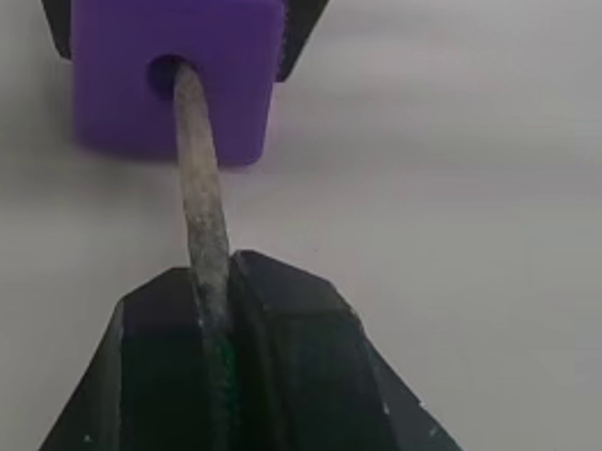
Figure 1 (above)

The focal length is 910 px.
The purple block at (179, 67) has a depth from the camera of 128 mm.
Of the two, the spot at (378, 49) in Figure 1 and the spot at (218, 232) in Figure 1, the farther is the spot at (378, 49) in Figure 1.
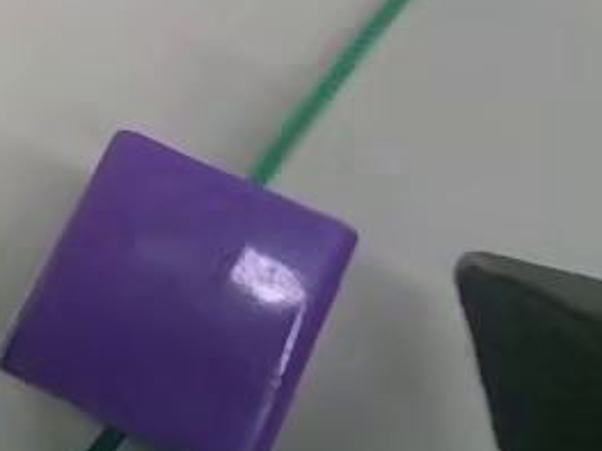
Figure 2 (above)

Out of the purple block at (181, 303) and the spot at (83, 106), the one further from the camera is the spot at (83, 106).
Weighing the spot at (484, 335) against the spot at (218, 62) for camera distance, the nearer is the spot at (484, 335).
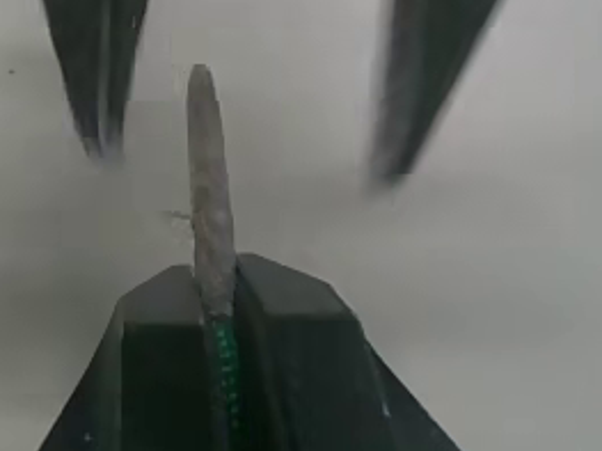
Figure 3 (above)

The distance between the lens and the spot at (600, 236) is 161 mm.
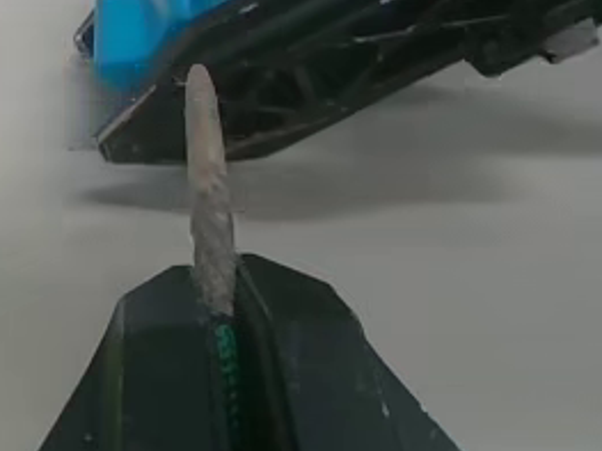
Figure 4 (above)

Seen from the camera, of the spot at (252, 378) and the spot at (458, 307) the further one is the spot at (458, 307).
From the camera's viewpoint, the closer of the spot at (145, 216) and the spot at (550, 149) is the spot at (145, 216).
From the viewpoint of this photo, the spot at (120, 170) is 177 mm away.
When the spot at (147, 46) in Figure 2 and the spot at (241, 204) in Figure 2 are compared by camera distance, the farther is the spot at (147, 46) in Figure 2.
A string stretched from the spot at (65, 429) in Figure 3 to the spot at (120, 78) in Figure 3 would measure 49 mm.
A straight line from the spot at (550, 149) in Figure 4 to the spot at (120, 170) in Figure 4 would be 90 mm long.
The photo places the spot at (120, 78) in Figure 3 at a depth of 107 mm.
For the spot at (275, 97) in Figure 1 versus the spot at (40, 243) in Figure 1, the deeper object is the spot at (275, 97) in Figure 1.
